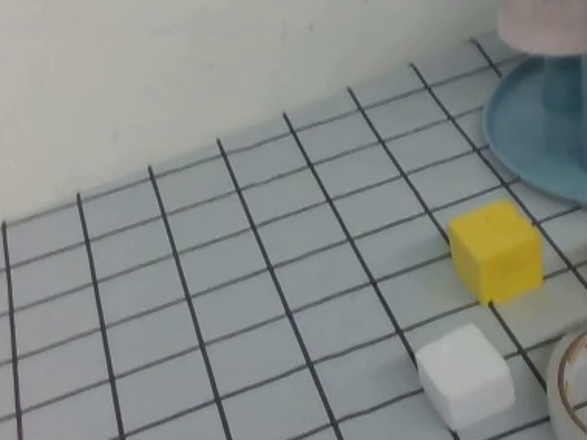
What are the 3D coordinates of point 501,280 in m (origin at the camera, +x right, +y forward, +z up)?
(0.104, 0.462, -0.030)

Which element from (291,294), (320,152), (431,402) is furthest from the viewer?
(320,152)

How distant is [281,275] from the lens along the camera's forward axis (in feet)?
1.718

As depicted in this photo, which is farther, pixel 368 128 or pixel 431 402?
pixel 368 128

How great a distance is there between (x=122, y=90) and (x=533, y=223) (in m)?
0.267

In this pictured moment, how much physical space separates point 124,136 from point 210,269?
0.422 feet

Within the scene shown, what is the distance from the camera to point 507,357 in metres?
0.443

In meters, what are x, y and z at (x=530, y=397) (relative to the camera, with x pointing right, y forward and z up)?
(0.108, 0.421, -0.081)

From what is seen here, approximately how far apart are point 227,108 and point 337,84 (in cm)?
8.0

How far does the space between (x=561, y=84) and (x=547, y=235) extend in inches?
4.84

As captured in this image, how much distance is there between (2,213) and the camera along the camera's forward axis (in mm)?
613

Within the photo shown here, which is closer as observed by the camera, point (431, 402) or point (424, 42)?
point (431, 402)

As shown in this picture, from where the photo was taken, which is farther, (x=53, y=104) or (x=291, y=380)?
(x=53, y=104)

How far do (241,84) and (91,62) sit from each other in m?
0.098

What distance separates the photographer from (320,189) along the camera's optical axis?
57.9 cm

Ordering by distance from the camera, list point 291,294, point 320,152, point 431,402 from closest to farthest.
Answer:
point 431,402
point 291,294
point 320,152

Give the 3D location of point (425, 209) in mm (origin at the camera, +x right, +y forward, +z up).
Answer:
(77, 545, 6)

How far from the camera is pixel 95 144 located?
61.3 cm

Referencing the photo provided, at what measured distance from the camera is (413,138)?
23.71 inches

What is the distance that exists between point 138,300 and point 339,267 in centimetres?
11.3

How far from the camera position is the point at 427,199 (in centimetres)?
55.1

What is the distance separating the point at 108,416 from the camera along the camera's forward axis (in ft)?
1.536

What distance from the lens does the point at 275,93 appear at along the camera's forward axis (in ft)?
2.112
